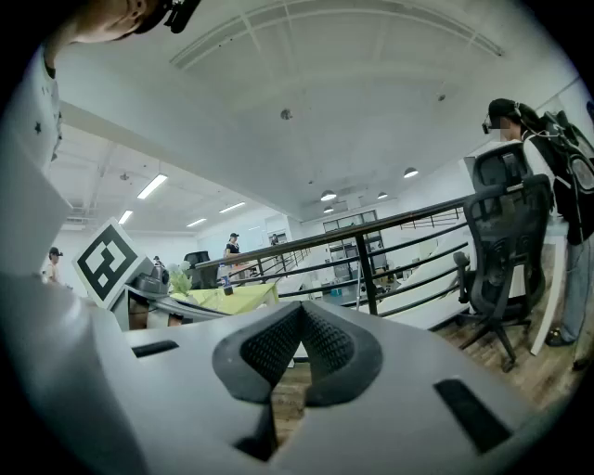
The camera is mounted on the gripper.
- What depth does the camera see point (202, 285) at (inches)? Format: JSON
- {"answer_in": 52.4}
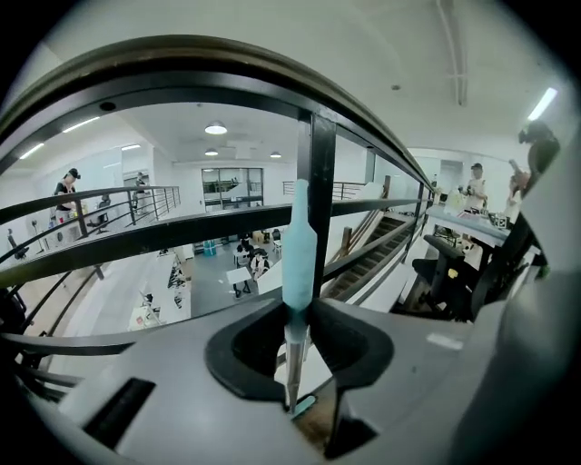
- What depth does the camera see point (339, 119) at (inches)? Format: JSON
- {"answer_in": 8.0}
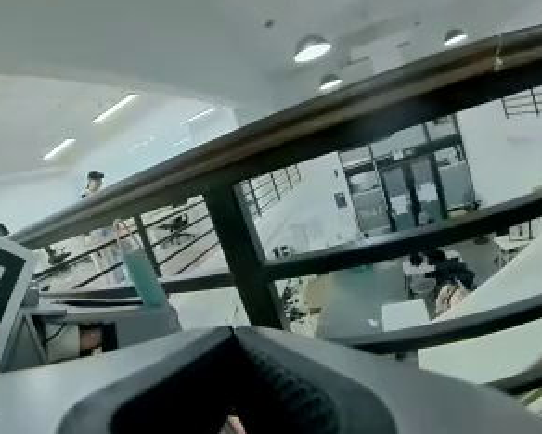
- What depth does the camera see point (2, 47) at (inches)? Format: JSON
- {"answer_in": 46.8}
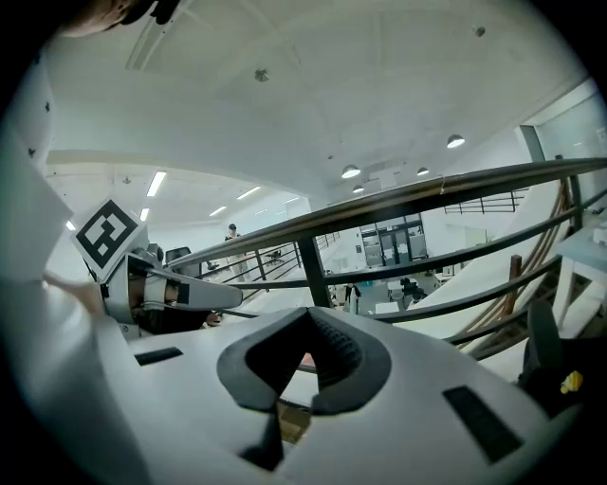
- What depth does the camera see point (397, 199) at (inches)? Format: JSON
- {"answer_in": 13.7}
